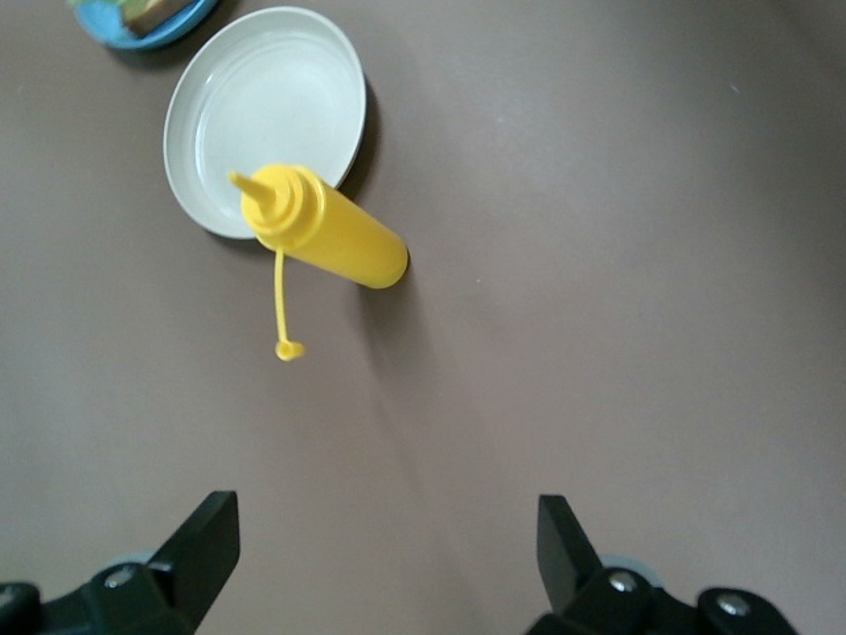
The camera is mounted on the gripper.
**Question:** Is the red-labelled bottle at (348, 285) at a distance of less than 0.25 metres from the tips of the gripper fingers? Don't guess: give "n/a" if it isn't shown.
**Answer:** n/a

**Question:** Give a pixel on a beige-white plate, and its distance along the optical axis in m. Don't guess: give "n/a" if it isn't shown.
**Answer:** (265, 113), 0.45 metres

